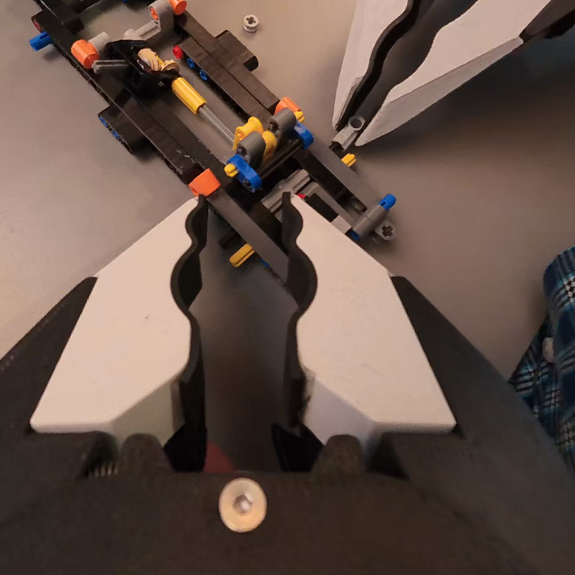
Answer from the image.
| pixel (533, 98) camera range | 8 inches |
| more remote of pixel (313, 106) and pixel (206, 303) | pixel (313, 106) |
| viewer distance to pixel (107, 52) | 6 inches |
